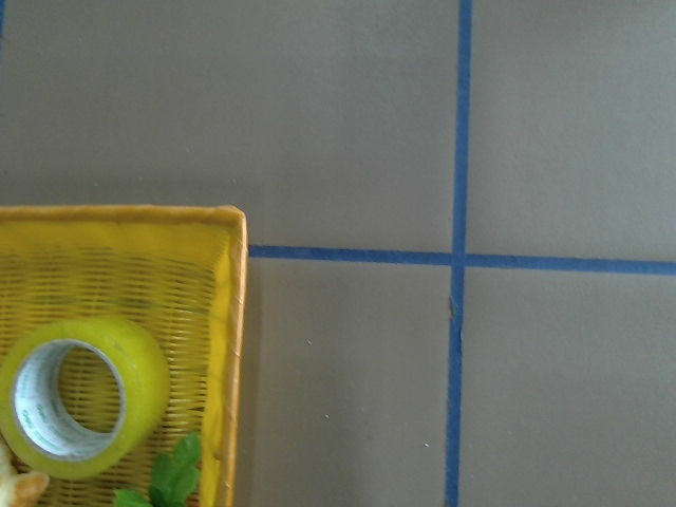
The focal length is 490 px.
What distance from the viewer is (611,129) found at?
0.382m

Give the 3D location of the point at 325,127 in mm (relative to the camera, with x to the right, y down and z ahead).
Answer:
(-11, -102, 399)

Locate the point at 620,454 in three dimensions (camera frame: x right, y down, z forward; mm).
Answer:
(210, 152, 363)

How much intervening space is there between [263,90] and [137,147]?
0.380ft

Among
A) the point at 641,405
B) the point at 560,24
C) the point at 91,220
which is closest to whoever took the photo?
the point at 91,220

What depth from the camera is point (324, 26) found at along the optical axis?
1.330 feet

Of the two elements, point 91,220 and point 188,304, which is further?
point 188,304

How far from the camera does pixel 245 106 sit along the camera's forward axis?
405mm

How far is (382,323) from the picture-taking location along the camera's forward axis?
383 mm

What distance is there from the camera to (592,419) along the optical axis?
0.367 meters

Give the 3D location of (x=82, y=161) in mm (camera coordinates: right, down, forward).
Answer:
(-217, -77, 412)

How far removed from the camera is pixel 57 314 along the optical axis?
0.394 m

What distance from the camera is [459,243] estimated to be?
1.259ft

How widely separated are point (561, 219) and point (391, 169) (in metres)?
0.138

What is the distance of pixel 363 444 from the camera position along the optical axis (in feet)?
1.237

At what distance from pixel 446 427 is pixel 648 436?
14.9 centimetres

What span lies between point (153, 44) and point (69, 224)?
17.5 centimetres

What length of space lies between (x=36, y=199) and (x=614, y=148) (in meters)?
0.473

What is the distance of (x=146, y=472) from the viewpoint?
382 millimetres

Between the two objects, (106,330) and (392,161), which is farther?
(392,161)

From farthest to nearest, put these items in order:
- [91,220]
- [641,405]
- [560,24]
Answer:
[560,24]
[641,405]
[91,220]

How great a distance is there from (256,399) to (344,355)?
0.258ft
